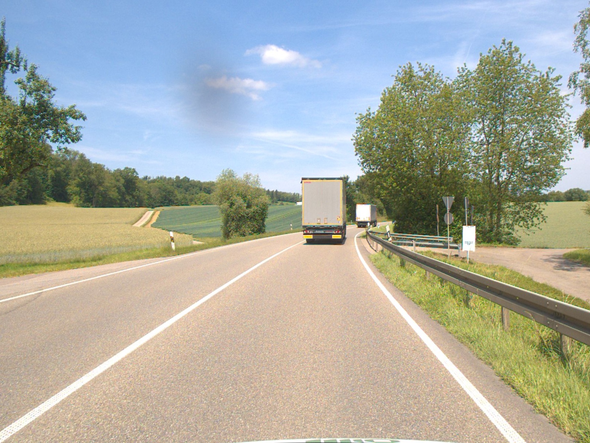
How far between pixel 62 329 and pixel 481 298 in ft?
22.1

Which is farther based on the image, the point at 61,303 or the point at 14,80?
the point at 14,80

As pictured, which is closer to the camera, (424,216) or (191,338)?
(191,338)

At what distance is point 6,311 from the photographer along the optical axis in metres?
10.3

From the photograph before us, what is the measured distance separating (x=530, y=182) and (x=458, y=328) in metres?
39.1

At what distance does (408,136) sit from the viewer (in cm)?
4567

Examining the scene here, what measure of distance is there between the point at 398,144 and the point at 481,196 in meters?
7.89

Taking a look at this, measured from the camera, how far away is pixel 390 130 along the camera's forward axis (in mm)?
46223

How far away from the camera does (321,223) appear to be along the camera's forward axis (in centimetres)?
3614

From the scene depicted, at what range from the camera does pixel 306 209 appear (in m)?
36.1

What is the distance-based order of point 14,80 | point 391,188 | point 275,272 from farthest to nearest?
point 391,188 → point 14,80 → point 275,272

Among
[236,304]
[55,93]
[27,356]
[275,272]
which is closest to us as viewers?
[27,356]

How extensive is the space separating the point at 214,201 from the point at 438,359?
242 ft

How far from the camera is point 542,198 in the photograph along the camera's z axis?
4914 cm

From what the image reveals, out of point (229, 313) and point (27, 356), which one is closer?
point (27, 356)

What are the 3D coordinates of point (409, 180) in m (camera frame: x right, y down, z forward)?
(9.19, -3.13, 47.29)

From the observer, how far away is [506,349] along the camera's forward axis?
6575 millimetres

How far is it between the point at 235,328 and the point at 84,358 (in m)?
2.28

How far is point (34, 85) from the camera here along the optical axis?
26201 millimetres

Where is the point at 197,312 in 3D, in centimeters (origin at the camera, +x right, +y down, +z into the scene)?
(-162, 144, 997)

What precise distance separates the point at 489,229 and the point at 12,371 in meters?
44.9

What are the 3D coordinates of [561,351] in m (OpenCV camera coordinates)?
(2.72, 1.27, 5.99)

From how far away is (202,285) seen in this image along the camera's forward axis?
1413 centimetres
